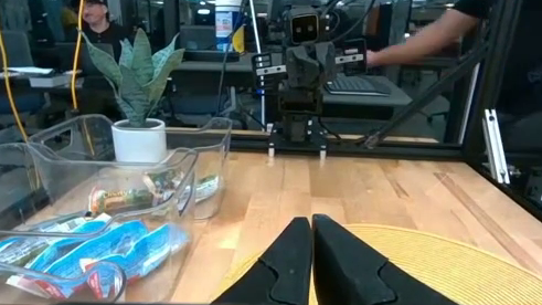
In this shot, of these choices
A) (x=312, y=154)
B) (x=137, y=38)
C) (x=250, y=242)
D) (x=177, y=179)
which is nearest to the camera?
(x=250, y=242)

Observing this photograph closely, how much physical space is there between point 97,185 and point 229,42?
101.7 cm

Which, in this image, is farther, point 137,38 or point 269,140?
point 269,140

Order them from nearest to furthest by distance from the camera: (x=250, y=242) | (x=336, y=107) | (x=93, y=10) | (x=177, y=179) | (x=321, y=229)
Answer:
1. (x=321, y=229)
2. (x=250, y=242)
3. (x=177, y=179)
4. (x=336, y=107)
5. (x=93, y=10)

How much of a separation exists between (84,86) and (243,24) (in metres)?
1.036

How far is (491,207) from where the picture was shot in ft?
1.805

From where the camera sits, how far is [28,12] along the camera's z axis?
3.417 m

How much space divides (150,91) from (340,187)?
374 mm

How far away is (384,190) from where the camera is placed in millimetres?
597

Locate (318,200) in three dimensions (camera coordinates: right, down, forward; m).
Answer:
(0.073, 0.075, 0.552)

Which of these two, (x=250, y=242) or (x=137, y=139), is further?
(x=137, y=139)

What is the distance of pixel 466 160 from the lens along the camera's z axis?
74.8 centimetres

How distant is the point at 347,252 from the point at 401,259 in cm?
37.1

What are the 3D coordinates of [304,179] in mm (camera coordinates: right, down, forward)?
(58, 48, 632)

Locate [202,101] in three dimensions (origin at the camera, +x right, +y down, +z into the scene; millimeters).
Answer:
(-215, -161, 1131)

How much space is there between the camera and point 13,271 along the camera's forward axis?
0.326 meters

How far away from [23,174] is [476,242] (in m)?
0.600

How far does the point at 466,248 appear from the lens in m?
0.434

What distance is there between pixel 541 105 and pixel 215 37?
1.071 m

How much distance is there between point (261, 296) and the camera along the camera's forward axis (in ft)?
0.190

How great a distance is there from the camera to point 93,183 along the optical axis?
498mm

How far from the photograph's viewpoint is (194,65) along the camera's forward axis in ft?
3.644
